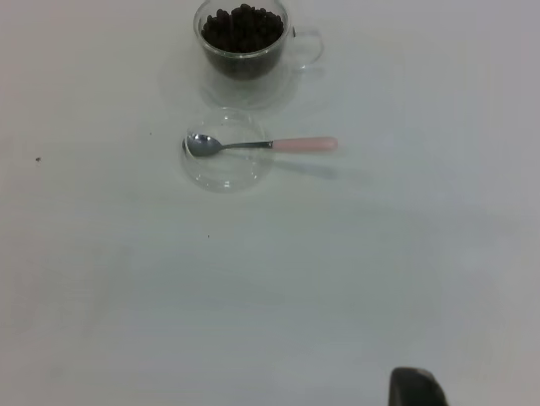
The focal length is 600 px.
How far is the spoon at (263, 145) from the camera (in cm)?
56.5
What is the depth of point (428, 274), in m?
0.508
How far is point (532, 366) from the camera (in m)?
0.469
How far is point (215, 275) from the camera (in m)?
0.514
